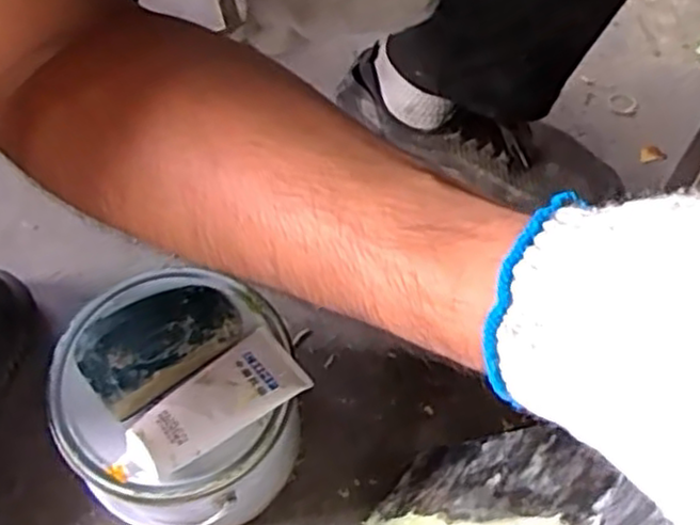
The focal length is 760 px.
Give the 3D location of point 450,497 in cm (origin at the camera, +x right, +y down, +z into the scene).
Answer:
(6.1, 14.2, 45.8)

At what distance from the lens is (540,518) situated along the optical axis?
1.108ft

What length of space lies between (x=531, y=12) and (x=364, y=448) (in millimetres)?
347

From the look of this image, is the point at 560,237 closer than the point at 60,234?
Yes

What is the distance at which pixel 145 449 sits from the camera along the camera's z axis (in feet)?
1.43

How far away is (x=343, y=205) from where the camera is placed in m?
0.20

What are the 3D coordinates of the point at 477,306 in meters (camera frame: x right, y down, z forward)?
(0.029, 0.010, 0.173)

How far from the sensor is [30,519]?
0.58 meters

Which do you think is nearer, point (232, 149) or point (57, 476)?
point (232, 149)

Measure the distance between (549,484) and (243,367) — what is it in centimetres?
20.0

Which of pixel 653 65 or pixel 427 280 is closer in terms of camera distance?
pixel 427 280

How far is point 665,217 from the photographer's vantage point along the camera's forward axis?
0.15m

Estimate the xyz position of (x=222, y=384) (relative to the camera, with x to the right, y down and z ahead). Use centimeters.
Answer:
(-7.8, 7.4, 46.0)

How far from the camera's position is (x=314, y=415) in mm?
609

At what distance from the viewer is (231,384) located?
0.46 meters

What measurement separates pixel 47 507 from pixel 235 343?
238mm

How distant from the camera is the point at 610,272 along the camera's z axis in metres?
0.15

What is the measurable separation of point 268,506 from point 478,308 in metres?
0.46

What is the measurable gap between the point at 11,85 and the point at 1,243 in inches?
18.02

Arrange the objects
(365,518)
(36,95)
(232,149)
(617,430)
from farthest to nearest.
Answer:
(365,518) > (36,95) > (232,149) > (617,430)

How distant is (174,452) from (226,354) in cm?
7.0

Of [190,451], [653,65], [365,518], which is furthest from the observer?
[653,65]

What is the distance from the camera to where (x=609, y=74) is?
77.3cm
